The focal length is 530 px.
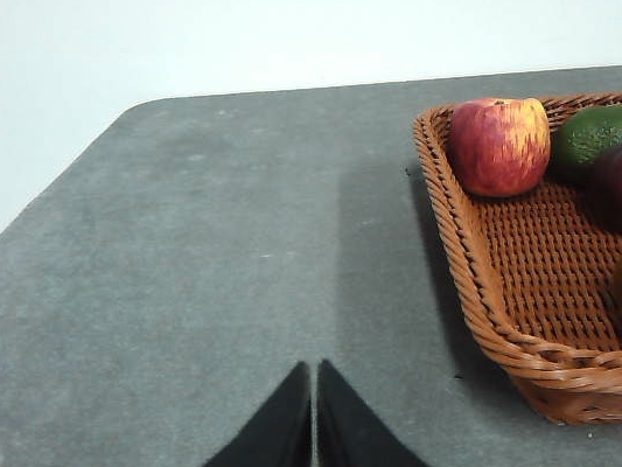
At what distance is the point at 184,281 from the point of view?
35.8 centimetres

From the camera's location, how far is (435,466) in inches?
8.91

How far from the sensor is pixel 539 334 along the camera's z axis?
0.27m

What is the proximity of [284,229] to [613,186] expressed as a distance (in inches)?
8.74

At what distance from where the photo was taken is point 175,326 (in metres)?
0.32

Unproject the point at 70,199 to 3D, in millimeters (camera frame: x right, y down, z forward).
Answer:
(-216, -31, 480)

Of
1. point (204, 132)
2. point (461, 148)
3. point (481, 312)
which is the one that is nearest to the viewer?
point (481, 312)

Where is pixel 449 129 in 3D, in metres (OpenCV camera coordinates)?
(0.102, -0.077, 0.391)

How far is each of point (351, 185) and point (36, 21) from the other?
49.0 cm

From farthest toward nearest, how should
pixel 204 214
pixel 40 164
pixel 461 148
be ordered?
pixel 40 164, pixel 204 214, pixel 461 148

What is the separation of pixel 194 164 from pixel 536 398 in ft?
1.29

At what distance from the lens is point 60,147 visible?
759mm

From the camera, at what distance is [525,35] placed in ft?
2.19

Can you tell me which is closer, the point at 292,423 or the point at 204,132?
the point at 292,423

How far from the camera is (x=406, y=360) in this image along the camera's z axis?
28.0 cm

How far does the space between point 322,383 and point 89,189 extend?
0.44 m

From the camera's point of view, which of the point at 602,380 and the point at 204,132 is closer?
the point at 602,380

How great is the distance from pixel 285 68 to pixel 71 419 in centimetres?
53.4

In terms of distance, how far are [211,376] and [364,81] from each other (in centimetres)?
51.7

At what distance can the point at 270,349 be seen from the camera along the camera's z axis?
0.30m

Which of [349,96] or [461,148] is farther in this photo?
[349,96]

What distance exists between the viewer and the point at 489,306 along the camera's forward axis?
21.8 cm

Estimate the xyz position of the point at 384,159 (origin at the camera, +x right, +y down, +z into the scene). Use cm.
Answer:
(6.9, -7.0, 50.0)
